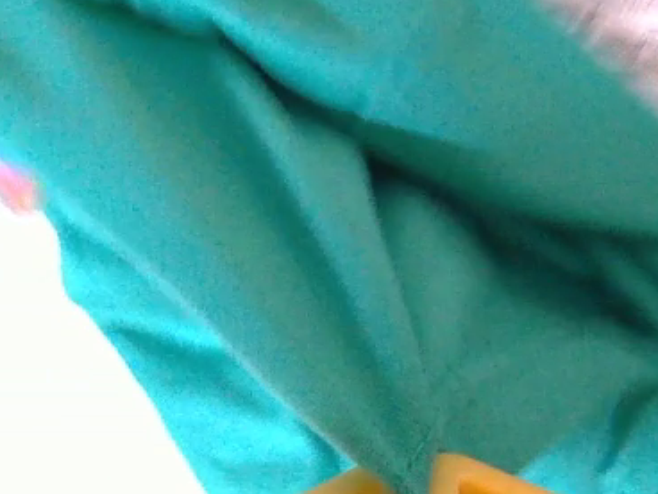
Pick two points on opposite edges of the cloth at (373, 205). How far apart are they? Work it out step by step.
True size ≈ 14.7 cm
Edge pixels: (165, 420), (553, 21)
Apparent size = √((553 − 165)² + (420 − 21)²) = 557 px
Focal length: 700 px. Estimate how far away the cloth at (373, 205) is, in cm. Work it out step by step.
Depth = focal length × true size ÷ apparent size = 700 × 14.7 ÷ 557 = 18.5 cm
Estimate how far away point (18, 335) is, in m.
0.18
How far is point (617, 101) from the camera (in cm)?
18.6
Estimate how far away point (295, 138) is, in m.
0.16
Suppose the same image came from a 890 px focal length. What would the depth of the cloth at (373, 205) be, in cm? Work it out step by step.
Depth = focal length × true size ÷ apparent size = 890 × 14.7 ÷ 557 = 23.5 cm
